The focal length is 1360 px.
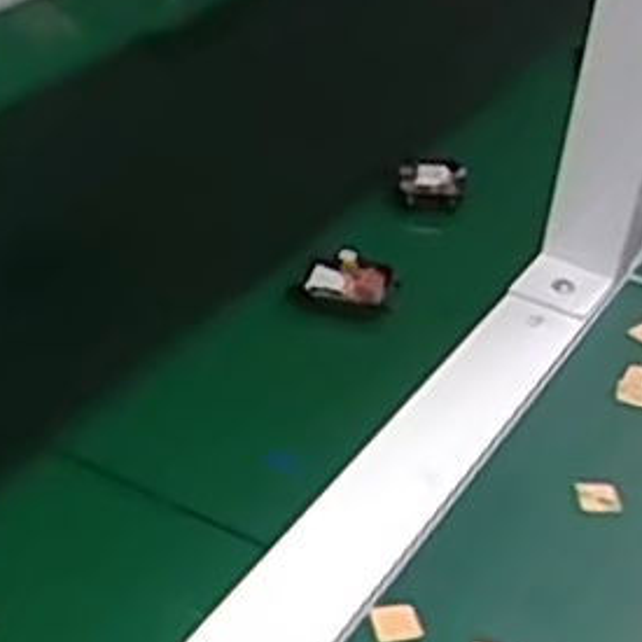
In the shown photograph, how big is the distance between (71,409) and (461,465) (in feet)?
1.213

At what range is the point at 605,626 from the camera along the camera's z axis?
473 mm

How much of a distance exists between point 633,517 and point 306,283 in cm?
19.3

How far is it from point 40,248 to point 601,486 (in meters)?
0.445

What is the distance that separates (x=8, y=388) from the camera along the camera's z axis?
3.012 feet

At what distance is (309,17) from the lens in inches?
38.23

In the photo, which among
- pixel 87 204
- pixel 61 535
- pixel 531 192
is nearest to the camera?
pixel 61 535

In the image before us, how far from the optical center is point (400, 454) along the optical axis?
617 mm

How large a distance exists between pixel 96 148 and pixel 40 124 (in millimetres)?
37

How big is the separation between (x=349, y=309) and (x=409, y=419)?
0.058 metres

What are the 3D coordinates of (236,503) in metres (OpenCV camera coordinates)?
(-0.031, 0.068, 0.512)

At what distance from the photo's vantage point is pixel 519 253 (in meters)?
0.669

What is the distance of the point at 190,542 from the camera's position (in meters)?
0.498

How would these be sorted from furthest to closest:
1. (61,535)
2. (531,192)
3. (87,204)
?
1. (87,204)
2. (531,192)
3. (61,535)

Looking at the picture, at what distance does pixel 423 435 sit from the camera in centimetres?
61.8

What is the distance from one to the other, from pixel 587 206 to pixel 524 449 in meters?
0.491

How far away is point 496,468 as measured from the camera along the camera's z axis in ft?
1.756

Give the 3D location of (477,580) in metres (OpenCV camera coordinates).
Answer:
(0.055, 0.090, 0.477)

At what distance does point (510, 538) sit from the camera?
502mm

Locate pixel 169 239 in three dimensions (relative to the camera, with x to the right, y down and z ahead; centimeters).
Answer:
(-9.2, -5.0, 83.1)

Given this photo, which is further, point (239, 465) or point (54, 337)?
point (54, 337)

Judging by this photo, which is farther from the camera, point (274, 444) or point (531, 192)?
point (531, 192)
